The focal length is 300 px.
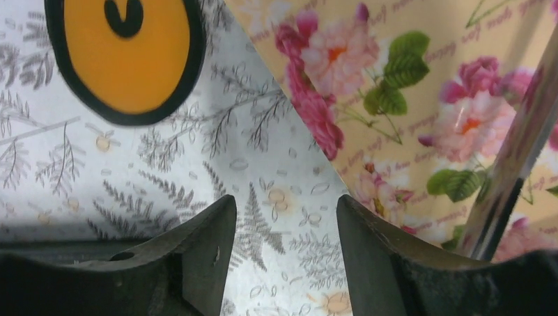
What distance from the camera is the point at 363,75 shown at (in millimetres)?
129

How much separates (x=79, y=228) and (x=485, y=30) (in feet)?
0.839

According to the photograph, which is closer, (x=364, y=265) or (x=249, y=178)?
(x=364, y=265)

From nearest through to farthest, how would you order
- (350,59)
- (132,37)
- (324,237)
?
(350,59) → (132,37) → (324,237)

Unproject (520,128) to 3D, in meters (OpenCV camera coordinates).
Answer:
(0.102, -0.013, 0.123)

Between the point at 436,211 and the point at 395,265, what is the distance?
9.3 centimetres

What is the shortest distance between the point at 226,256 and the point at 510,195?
130 mm

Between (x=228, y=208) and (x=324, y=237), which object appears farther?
(x=324, y=237)

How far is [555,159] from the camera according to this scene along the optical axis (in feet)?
0.409

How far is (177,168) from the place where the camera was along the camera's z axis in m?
0.173

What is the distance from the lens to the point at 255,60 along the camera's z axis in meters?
0.141

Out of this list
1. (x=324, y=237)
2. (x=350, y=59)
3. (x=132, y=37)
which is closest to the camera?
(x=350, y=59)

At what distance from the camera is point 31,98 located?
0.176m

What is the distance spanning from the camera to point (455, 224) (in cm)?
14.6

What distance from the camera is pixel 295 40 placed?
129mm

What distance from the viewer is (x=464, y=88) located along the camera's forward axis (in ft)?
0.401

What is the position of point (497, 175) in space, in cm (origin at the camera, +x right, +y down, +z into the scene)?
(9.9, 0.8, 13.2)

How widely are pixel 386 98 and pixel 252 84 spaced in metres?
0.062

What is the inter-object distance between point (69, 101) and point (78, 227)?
0.298 ft

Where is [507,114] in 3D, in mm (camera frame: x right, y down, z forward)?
(96, -18, 123)

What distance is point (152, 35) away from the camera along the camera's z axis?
145 millimetres
